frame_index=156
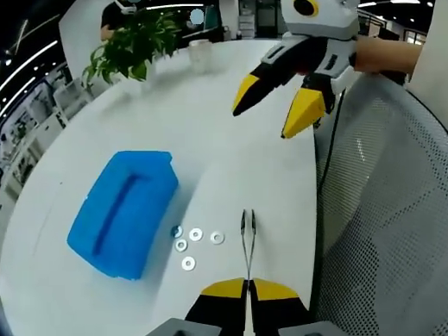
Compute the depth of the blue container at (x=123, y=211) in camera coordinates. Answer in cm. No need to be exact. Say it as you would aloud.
twenty-four centimetres
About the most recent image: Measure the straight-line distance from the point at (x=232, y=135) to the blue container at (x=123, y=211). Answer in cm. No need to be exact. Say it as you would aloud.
twenty-two centimetres
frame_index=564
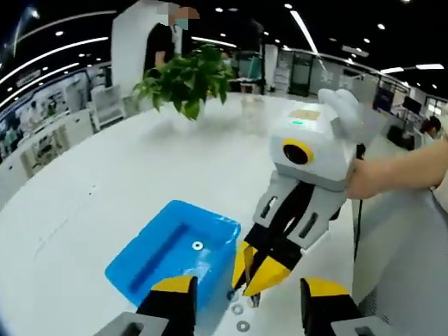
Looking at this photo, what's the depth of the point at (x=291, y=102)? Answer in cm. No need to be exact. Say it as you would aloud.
one hundred thirty-nine centimetres
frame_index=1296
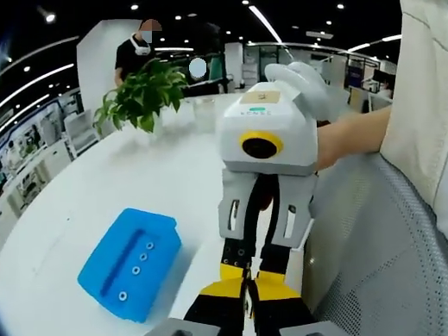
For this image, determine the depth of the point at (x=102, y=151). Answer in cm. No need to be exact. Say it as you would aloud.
seventy-eight centimetres
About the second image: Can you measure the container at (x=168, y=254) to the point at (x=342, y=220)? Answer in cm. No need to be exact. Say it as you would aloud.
thirty-three centimetres
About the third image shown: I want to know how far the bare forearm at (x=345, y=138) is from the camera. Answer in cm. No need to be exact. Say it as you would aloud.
nineteen centimetres
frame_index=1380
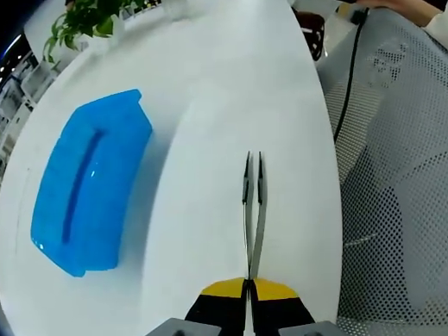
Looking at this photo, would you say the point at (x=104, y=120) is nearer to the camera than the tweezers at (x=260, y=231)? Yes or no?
no
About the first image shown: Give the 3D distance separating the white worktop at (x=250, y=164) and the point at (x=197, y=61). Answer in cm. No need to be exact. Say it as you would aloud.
fifty centimetres
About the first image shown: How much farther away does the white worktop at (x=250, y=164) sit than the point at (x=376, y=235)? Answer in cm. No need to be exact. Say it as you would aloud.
twelve centimetres
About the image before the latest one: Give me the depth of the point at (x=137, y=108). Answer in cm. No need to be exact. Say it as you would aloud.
fifty-eight centimetres
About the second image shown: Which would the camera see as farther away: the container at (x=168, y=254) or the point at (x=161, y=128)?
the point at (x=161, y=128)
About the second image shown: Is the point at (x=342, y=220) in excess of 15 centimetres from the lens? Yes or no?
yes
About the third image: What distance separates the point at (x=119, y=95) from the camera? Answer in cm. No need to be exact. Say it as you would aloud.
fifty-five centimetres
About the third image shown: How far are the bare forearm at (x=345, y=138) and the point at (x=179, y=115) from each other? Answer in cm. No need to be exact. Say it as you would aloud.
one hundred one centimetres
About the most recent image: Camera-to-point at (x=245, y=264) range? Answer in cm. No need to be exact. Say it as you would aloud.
twelve centimetres
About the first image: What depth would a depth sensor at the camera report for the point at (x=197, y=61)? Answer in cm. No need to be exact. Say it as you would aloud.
fifty-six centimetres
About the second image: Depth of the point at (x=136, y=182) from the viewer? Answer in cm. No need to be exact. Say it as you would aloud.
forty-two centimetres
